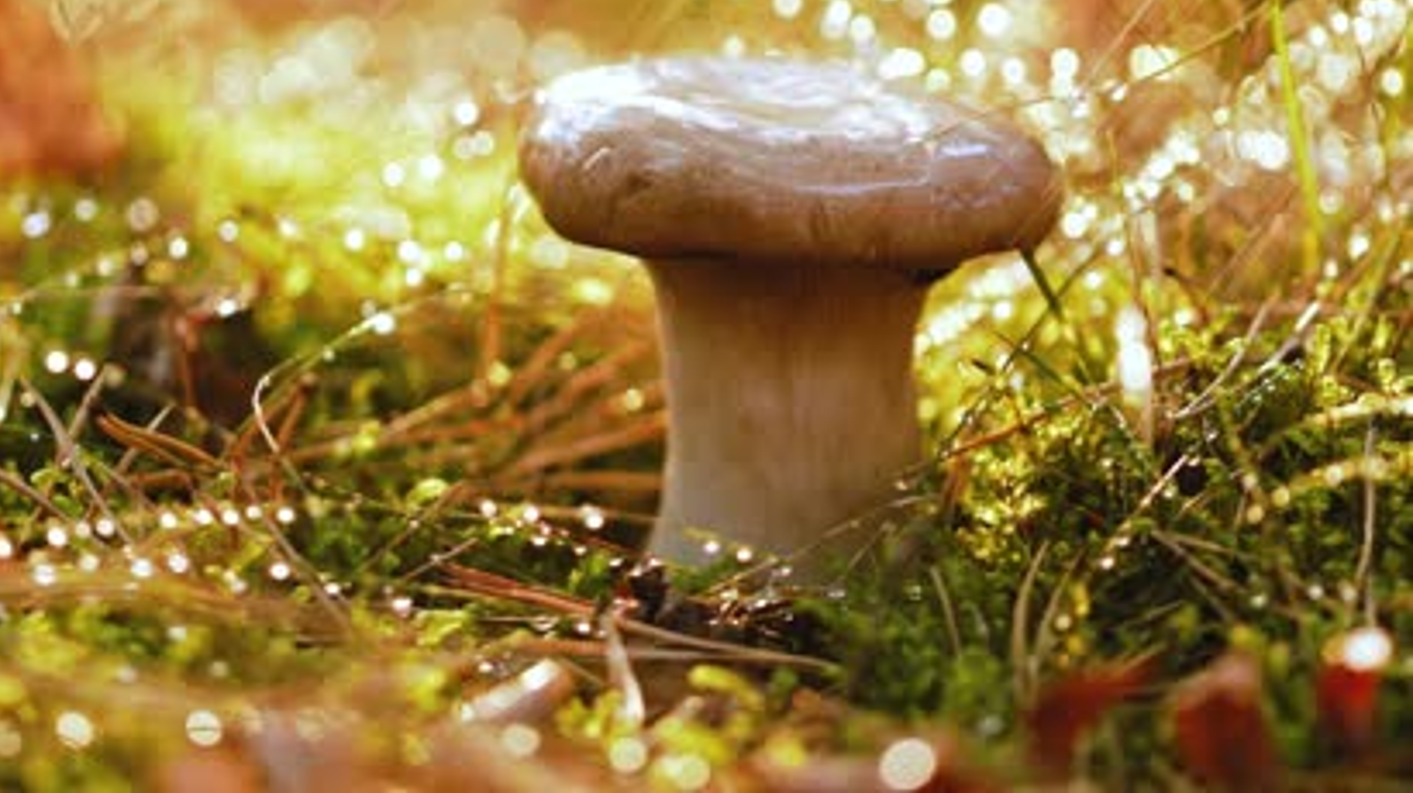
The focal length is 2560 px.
The mushroom lies at roughly 36 centimeters from the camera.
The white mushroom stem @ column 780, row 398 has a width of 4 centimeters.
Width-wise, the mushroom comes in at 7 centimeters.
The length of the mushroom cap @ column 784, row 163 is about 7 centimeters.
